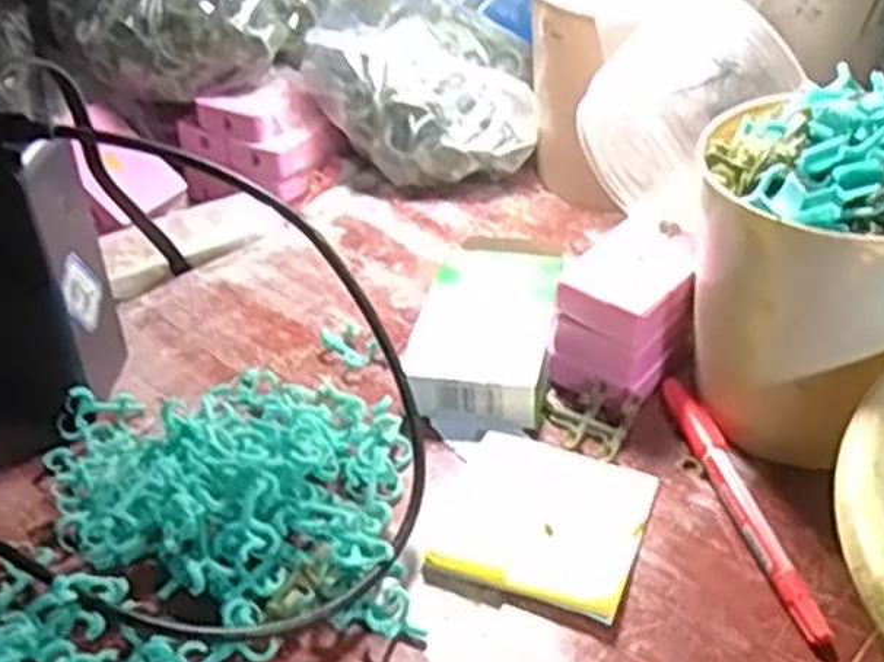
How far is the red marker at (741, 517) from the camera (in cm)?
39.9
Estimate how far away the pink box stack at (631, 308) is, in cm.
45.5
